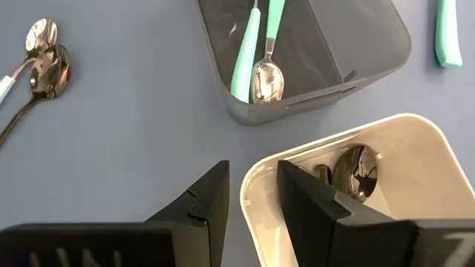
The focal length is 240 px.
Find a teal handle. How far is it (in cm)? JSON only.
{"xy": [447, 49], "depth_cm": 25.1}
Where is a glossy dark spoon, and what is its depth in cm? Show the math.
Location: (355, 170)
Edges: (337, 161), (376, 180)
Size in the image = sqrt((376 - 337)^2 + (180 - 161)^2) = 43 px
Physical size ≈ 3.5 cm
Depth = focal length * physical size / size in the image = 240 * 3.5 / 43 = 19.5 cm
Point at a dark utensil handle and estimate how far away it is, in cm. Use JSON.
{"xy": [35, 100], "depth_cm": 23.2}
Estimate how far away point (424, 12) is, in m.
0.276
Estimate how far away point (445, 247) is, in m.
0.037
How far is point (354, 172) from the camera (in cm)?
19.9
